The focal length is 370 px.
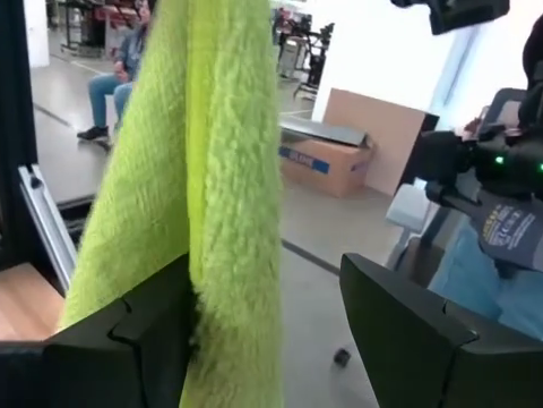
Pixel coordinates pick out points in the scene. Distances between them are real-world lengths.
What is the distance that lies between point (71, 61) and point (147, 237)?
5794 mm

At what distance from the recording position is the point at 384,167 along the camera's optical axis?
3121 mm

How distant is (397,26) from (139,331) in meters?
3.314

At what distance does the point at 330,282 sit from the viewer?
6.306 ft

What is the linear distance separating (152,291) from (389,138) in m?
3.187

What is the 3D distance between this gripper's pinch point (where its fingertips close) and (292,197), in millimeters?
2742

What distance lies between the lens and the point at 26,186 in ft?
1.122

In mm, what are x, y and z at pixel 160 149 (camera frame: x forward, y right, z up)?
(87, -27, 13)

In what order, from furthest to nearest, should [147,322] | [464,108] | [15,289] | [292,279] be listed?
[464,108] > [292,279] > [15,289] > [147,322]

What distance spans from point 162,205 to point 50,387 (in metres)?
0.058

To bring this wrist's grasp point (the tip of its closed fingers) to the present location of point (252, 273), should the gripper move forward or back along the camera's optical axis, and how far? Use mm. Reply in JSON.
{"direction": "back", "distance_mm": 29}

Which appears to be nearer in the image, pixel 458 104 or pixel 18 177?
pixel 18 177

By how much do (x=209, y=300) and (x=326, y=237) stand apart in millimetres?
2330

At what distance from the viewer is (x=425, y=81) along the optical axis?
9.410ft

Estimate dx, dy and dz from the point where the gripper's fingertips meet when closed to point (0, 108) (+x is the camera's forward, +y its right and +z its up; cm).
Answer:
(19.7, -24.3, 10.5)

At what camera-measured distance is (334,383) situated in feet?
4.447

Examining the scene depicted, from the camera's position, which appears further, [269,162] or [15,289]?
[15,289]

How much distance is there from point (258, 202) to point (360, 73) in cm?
332.9

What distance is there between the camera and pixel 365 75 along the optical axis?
311.7cm

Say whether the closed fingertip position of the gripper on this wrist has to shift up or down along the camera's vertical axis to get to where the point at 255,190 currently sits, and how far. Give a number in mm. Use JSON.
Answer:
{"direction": "up", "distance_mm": 23}

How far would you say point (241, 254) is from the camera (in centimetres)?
8.0

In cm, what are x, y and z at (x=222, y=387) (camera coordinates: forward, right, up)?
(8.1, -1.1, -4.1)

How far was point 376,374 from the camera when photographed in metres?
0.086

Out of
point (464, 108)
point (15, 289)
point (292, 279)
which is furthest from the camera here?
point (464, 108)

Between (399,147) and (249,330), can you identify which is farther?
(399,147)

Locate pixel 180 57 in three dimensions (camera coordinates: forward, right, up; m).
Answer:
(0.086, -0.022, 0.035)

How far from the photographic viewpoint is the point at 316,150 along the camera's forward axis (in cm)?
303.3
